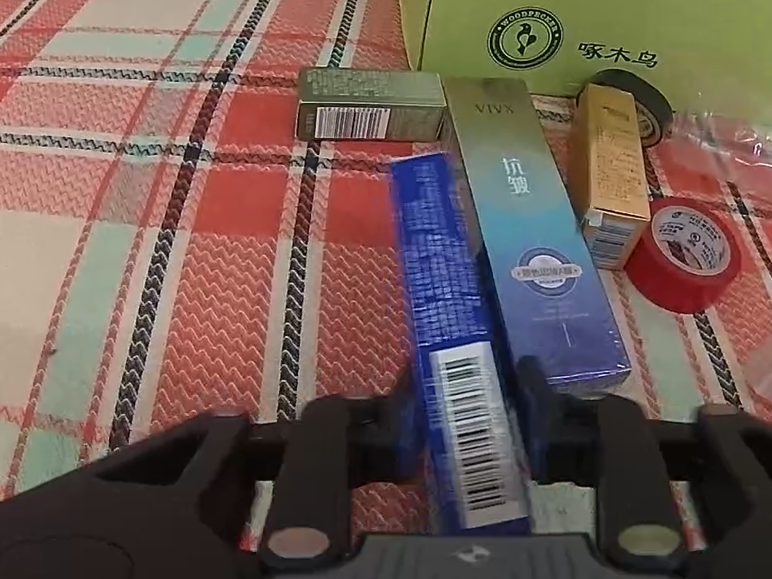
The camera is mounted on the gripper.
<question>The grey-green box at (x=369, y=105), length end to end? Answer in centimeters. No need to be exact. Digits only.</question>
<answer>6</answer>
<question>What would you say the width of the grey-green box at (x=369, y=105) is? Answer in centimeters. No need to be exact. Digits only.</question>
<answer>3</answer>
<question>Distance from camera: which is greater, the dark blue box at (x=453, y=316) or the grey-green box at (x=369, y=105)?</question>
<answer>grey-green box</answer>
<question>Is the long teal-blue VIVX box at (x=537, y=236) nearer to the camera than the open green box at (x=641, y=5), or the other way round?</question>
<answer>long teal-blue VIVX box</answer>
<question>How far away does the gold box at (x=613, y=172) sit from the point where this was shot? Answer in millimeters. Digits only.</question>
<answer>223</answer>
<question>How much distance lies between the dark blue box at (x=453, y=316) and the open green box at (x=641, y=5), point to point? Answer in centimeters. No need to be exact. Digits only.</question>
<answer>19</answer>
